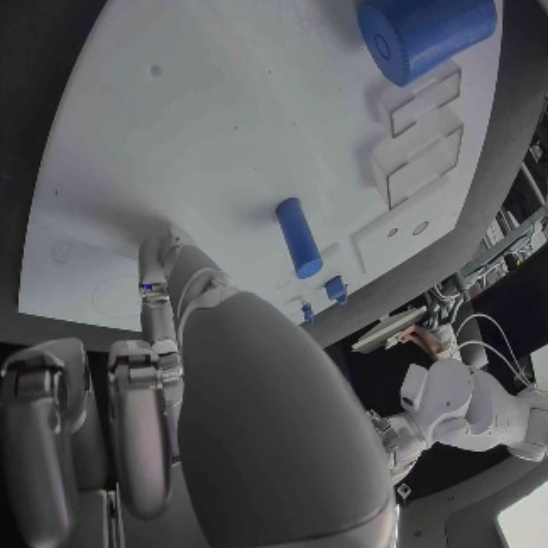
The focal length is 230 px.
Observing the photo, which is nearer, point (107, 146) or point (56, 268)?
point (107, 146)

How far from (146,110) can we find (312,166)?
0.097 m

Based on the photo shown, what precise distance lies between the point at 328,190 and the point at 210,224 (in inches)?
3.37

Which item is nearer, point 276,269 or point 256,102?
point 256,102

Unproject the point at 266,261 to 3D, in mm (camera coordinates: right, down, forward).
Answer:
(-7, -9, 205)

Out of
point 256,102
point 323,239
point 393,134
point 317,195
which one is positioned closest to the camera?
point 256,102

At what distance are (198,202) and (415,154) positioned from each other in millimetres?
143

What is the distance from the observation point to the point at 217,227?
15.0 cm

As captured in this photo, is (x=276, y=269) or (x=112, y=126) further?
(x=276, y=269)

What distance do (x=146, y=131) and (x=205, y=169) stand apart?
0.036 metres

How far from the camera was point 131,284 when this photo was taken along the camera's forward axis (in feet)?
0.518

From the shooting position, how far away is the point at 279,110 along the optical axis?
104mm

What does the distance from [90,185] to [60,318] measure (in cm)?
13.2

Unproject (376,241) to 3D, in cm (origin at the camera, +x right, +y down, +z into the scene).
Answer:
(11.0, -3.0, 23.8)

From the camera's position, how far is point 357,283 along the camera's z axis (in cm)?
33.5

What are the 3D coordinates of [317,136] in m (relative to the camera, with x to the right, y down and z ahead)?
(0.026, -0.062, 0.123)

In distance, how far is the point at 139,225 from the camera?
0.393ft

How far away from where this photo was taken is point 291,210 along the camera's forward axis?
0.139m

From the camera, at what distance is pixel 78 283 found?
12.7 cm

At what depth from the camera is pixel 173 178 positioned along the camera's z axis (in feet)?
0.356

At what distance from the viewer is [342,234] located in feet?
0.708

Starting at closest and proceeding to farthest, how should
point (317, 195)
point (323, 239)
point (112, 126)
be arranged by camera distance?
point (112, 126) < point (317, 195) < point (323, 239)

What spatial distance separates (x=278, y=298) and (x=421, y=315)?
179.1 cm
